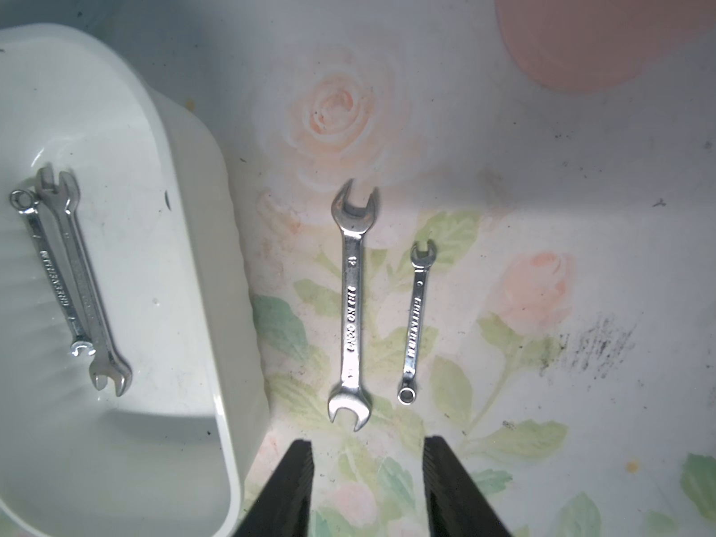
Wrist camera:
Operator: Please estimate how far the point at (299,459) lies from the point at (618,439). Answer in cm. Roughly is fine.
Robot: 22 centimeters
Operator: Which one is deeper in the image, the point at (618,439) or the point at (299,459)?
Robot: the point at (618,439)
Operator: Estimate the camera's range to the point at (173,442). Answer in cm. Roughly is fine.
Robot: 23 centimeters
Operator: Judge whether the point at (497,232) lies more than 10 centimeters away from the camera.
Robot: yes
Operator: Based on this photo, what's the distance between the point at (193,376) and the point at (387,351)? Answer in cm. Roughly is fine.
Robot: 14 centimeters
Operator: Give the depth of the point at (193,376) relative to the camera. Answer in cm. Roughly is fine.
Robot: 22 centimeters
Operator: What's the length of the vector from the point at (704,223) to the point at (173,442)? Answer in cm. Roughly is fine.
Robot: 37 centimeters
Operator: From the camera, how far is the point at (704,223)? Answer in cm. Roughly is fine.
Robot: 16 centimeters
